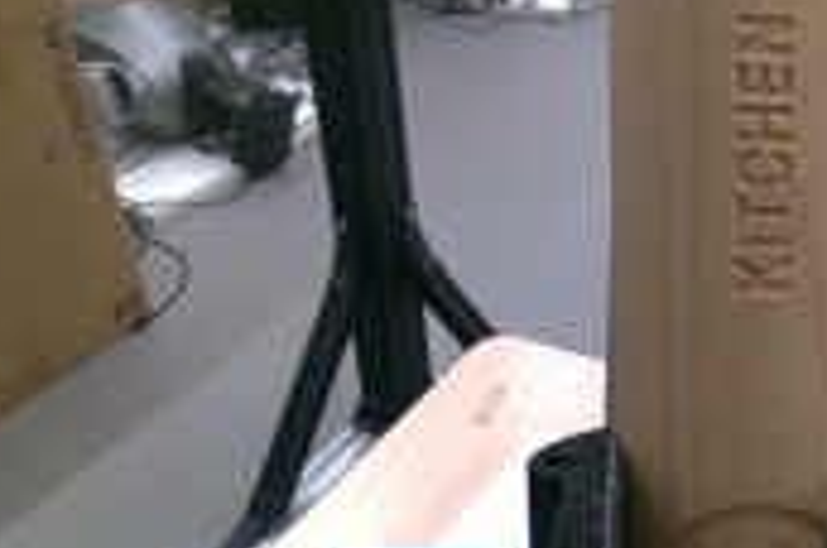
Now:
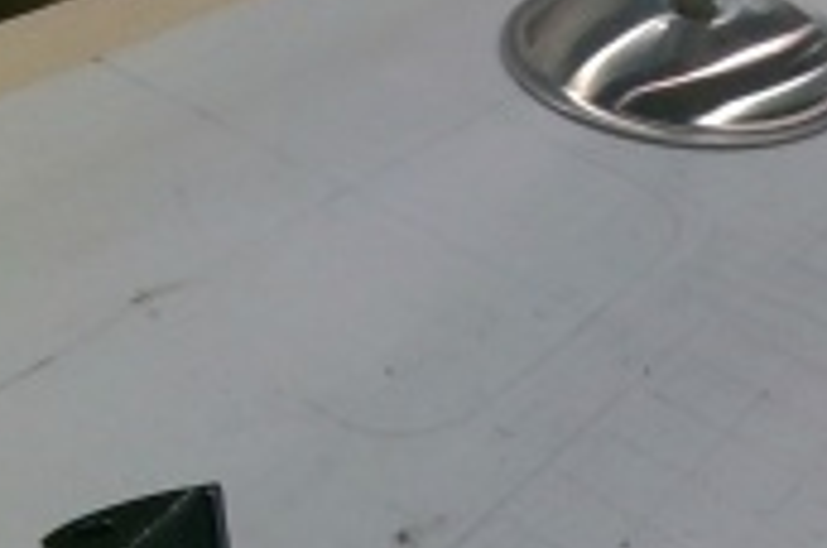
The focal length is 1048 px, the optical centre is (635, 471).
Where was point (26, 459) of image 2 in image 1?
out of view
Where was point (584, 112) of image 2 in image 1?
out of view
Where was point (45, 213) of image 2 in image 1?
out of view
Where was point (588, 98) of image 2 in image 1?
out of view
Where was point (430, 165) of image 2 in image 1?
out of view
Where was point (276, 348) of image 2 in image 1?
out of view
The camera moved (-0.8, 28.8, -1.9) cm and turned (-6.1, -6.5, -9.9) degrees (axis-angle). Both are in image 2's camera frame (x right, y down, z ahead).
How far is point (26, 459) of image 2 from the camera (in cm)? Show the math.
In image 1: out of view, so can't triangulate
Depth ≈ 25.2 cm
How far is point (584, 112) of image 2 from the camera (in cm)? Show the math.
In image 1: out of view, so can't triangulate
Depth ≈ 37.9 cm
